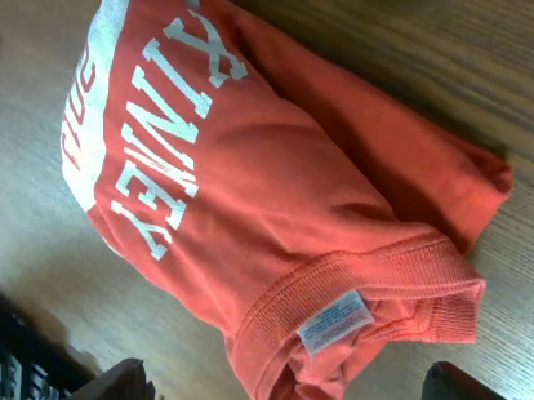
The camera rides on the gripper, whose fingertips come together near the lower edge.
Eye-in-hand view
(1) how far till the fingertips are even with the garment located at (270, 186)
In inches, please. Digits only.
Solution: 3.7
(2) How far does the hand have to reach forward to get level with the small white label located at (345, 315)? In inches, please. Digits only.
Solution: 3.3
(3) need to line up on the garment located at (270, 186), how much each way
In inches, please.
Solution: 0.3 left, 0.6 up
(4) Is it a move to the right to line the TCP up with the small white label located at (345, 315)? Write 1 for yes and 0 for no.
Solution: 1
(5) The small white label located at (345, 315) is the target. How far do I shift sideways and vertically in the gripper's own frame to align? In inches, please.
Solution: 1.0 right, 1.7 down
